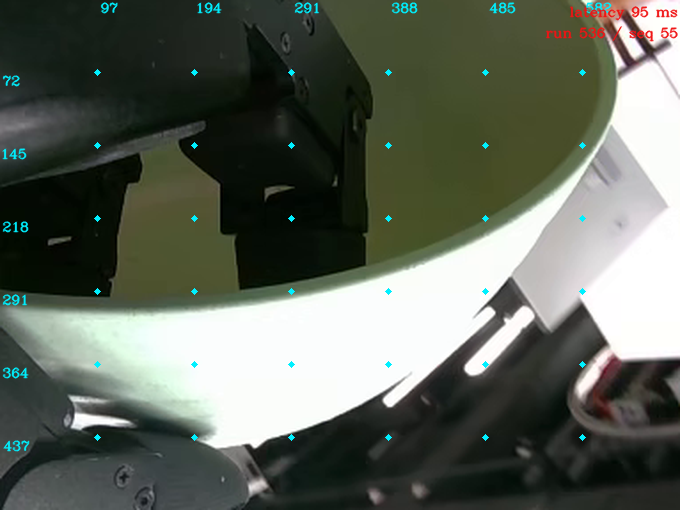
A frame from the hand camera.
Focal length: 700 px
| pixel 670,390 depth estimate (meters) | 4.39 |
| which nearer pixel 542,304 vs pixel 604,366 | pixel 542,304 |
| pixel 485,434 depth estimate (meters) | 5.08 |
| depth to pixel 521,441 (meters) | 4.80 |
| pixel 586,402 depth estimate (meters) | 4.74 |
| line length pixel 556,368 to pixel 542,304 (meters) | 4.22 |
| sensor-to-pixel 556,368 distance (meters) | 5.18 |
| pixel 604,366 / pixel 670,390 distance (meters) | 0.57 |
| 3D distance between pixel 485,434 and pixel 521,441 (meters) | 0.33 |
